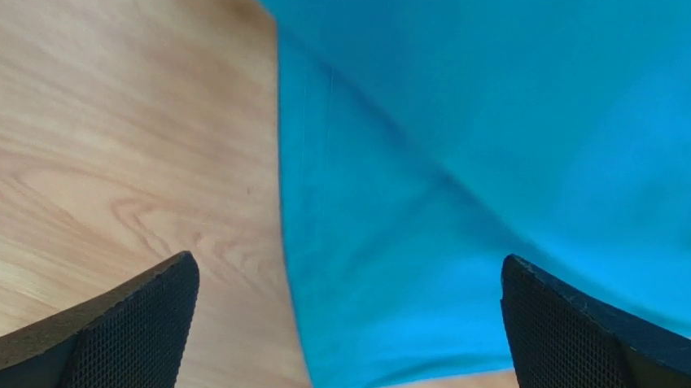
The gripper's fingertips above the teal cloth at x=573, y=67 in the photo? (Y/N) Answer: N
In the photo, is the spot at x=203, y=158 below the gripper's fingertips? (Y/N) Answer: N
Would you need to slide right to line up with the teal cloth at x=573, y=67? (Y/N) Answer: Y
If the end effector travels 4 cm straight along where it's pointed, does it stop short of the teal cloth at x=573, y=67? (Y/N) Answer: Y
